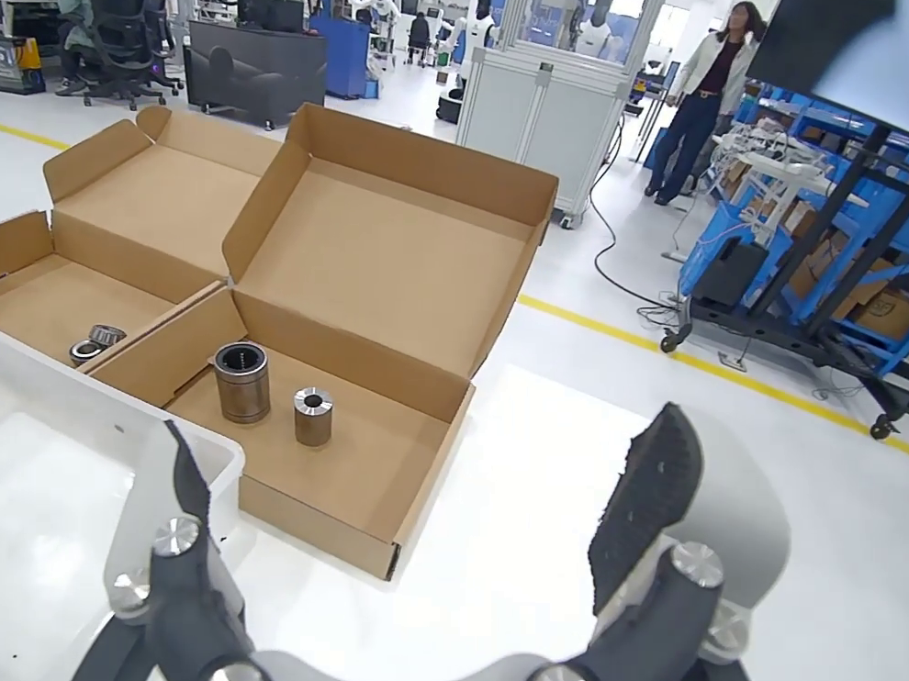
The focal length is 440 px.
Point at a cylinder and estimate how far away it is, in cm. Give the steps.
Pixel: (242, 363)
Opposite edges: (238, 343), (245, 423)
Size in pixels = sqrt((245 - 238)**2 + (423 - 343)**2) = 80 px
Physical size ~ 8.2 cm
Depth = focal length * physical size / size in pixels = 440 * 8.2 / 80 = 45.1 cm
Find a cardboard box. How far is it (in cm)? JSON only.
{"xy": [149, 195], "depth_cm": 61.7}
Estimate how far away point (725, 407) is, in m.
1.646
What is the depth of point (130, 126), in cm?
65.1
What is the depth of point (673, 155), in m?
3.568
